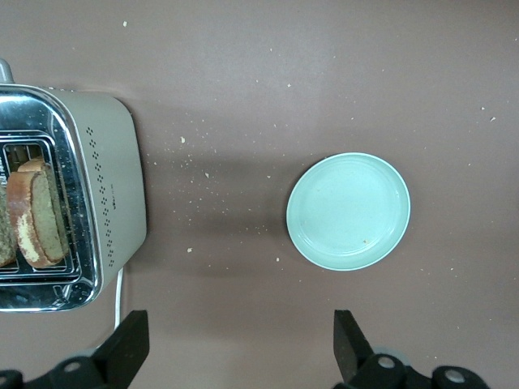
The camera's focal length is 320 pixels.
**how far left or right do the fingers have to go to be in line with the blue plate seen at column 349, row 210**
right 15.3 cm

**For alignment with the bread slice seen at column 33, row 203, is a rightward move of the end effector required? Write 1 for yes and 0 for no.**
0

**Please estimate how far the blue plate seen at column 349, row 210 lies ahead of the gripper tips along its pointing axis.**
35.5 cm

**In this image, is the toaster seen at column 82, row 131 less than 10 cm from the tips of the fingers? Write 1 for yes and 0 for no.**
0

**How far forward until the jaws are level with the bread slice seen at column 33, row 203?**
12.5 cm

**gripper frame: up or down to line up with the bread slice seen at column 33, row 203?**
up

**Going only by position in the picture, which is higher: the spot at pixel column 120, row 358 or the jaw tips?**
the jaw tips

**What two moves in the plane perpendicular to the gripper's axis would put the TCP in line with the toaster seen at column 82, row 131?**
left 17.6 cm / up 11.6 cm

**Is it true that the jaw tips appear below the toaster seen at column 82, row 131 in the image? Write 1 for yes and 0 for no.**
1

